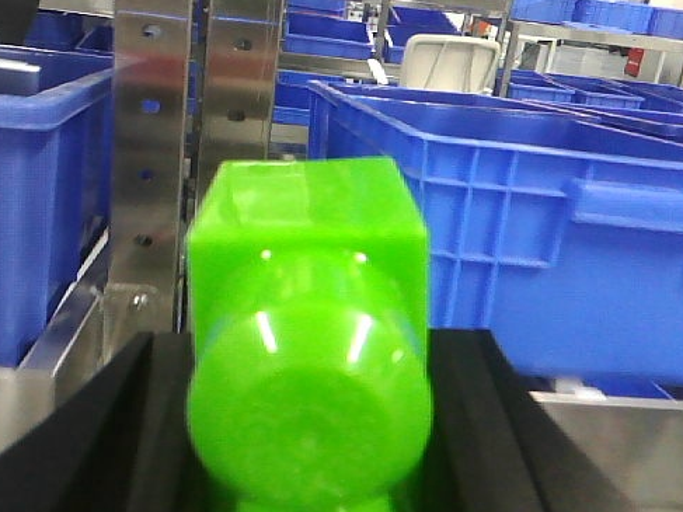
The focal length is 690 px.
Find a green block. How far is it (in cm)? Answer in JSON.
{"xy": [312, 403], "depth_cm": 7.8}
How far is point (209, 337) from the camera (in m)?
0.09
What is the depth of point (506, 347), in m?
0.50
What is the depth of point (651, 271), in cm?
48.9
